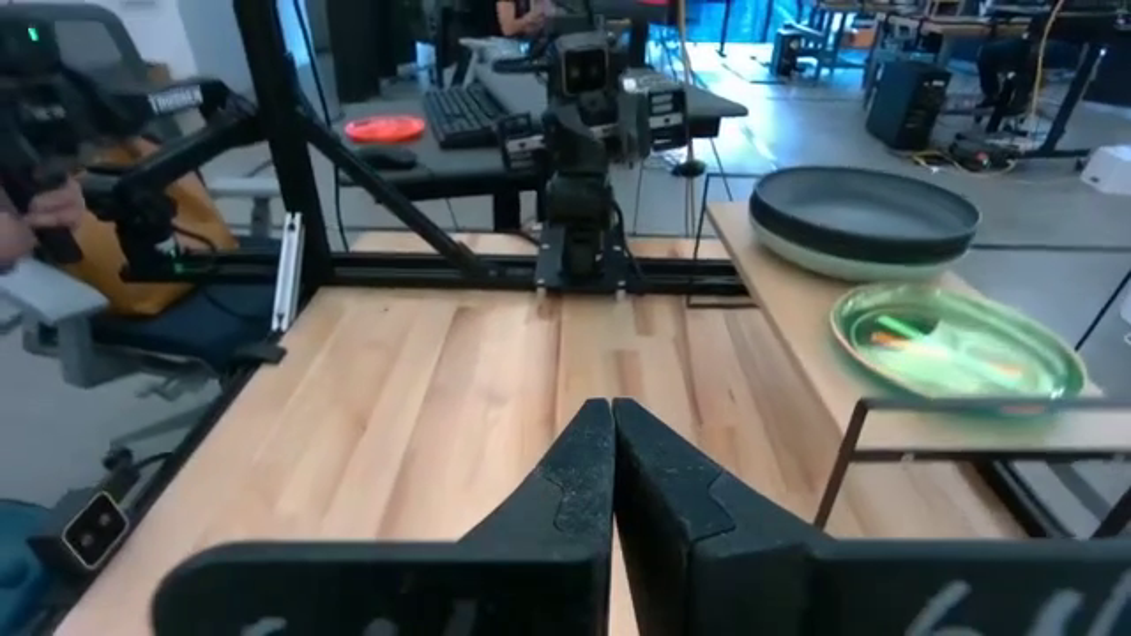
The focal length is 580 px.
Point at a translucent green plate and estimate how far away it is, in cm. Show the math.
Pixel: (937, 338)
Endpoints: (838, 339), (1062, 342)
Apparent size = sqrt((1062 - 838)^2 + (342 - 339)^2) = 224 px
Physical size: about 15.3 cm
Distance from the camera = focal length * physical size / apparent size = 580 * 15.3 / 224 = 39.6 cm
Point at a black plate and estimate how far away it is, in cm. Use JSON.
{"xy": [861, 214], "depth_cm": 57.0}
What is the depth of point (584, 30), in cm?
56.0
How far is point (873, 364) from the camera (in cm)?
38.7
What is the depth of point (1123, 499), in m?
0.377
